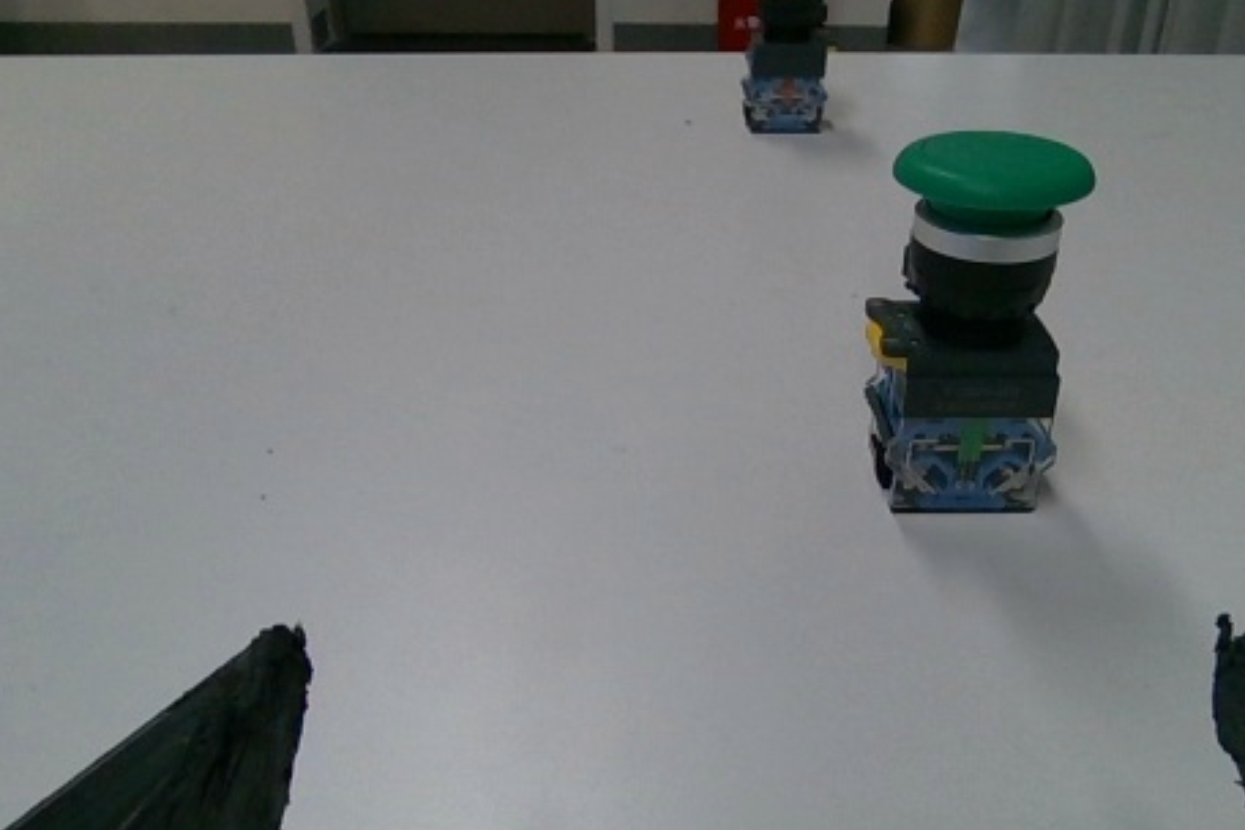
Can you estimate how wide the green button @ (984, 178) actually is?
3.6 centimeters
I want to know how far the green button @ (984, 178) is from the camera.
20.3 centimeters
